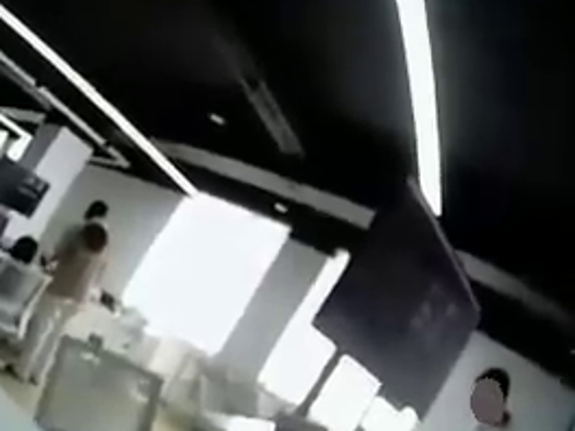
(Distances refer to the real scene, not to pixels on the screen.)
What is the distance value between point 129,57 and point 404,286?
3.550m

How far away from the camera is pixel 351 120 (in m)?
3.324

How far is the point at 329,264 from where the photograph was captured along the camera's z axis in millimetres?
4868

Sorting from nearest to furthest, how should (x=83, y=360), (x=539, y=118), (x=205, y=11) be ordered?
(x=83, y=360)
(x=539, y=118)
(x=205, y=11)

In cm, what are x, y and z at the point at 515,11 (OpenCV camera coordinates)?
(94.4, -95.2, 167.8)

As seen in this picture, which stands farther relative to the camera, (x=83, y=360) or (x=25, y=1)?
(x=25, y=1)

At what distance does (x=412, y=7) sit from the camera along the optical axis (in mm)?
1575

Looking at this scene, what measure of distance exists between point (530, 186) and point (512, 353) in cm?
198.3

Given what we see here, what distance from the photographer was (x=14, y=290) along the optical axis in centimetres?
269.7

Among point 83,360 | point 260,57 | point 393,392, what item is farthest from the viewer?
point 260,57

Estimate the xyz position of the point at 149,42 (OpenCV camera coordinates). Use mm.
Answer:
(-1036, -1439, 3378)

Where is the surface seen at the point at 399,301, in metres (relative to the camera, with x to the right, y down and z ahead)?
(0.234, 0.172, 0.928)

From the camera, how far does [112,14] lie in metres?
3.120

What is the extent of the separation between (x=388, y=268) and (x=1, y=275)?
2.707m

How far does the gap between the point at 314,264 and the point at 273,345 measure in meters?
0.970

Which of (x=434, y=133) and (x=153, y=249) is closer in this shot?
(x=434, y=133)

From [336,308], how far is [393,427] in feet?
11.295

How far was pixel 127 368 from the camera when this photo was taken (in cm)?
144.3

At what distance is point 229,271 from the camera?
506.0 centimetres

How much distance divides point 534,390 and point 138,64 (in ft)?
14.997

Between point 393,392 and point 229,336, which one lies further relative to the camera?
point 229,336

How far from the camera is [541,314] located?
10.771ft

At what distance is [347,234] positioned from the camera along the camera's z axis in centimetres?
492.8
